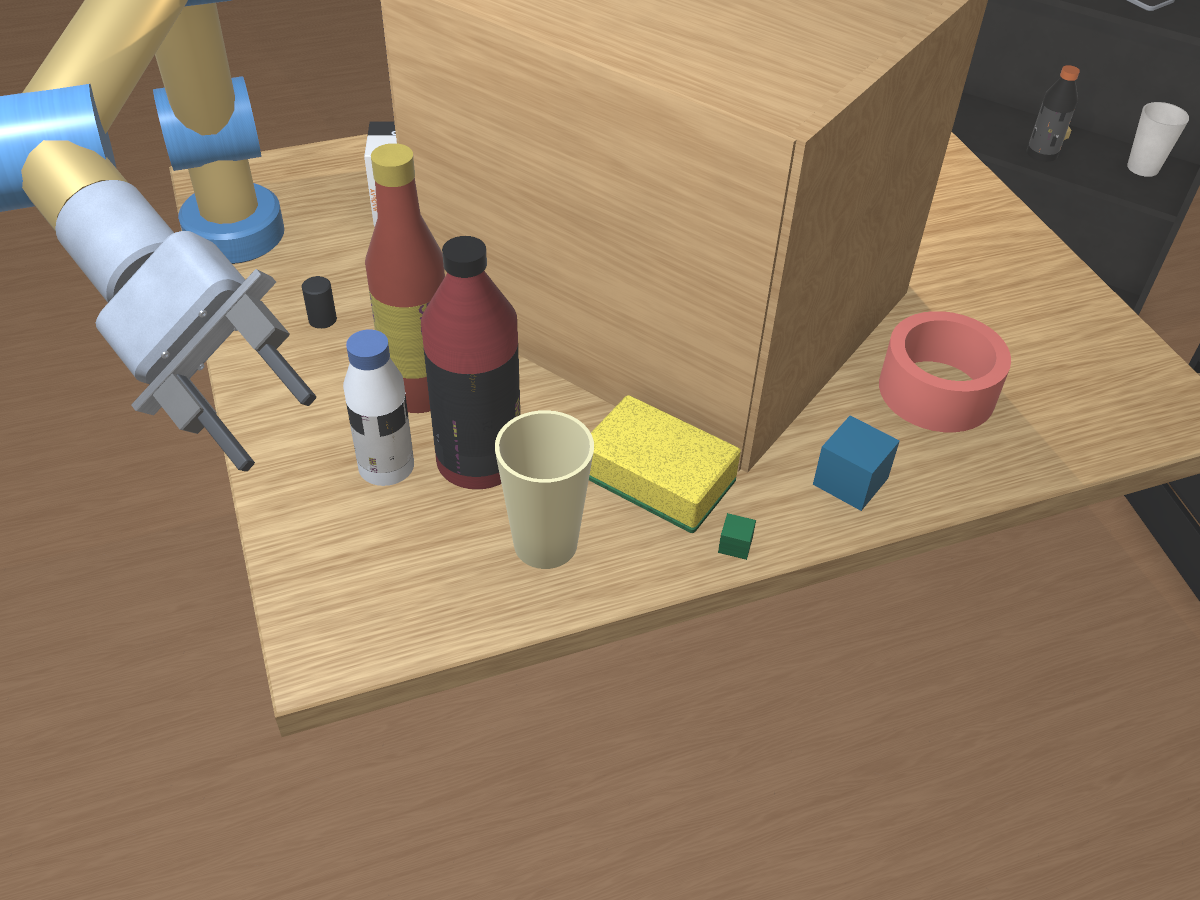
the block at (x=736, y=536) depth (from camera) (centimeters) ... 87.6
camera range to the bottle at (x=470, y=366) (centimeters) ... 83.5
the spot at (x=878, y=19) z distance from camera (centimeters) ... 84.2
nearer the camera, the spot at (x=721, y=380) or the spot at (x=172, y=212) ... spot at (x=721, y=380)
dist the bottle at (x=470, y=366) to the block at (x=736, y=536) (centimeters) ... 23.4
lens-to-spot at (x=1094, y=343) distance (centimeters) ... 107.2
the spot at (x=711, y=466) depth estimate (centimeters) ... 90.3
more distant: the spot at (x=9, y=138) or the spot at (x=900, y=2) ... spot at (x=900, y=2)
